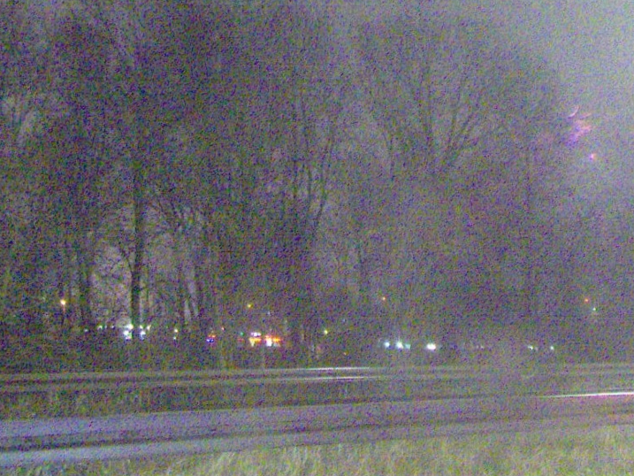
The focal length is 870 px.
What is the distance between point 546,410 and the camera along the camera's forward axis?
808cm

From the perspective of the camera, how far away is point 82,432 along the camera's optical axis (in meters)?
5.90

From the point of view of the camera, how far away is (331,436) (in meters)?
6.93

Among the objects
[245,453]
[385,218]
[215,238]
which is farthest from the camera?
[215,238]

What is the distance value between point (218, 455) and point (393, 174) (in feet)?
55.5

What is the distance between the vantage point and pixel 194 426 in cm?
634

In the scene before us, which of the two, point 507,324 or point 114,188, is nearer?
point 114,188

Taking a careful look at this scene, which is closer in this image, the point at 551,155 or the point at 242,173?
the point at 242,173

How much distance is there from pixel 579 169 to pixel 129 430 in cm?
3834

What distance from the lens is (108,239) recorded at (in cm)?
2247

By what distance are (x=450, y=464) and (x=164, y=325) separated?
59.2ft

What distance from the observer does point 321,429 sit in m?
6.74

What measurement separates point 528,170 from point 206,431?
135 feet

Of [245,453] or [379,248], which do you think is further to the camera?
[379,248]

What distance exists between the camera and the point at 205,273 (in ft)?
84.3

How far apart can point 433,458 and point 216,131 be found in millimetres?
17712

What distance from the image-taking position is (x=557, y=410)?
26.5ft

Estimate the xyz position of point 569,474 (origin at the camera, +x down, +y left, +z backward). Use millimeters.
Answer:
(2044, -2274, -7664)

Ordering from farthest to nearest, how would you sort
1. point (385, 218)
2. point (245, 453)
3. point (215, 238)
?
1. point (215, 238)
2. point (385, 218)
3. point (245, 453)

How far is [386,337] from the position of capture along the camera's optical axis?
79.7ft

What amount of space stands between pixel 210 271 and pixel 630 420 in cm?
1785

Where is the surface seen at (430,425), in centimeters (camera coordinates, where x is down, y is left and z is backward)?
(153, -97, -731)

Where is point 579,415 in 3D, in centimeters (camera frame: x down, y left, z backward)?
(163, -252, -821)
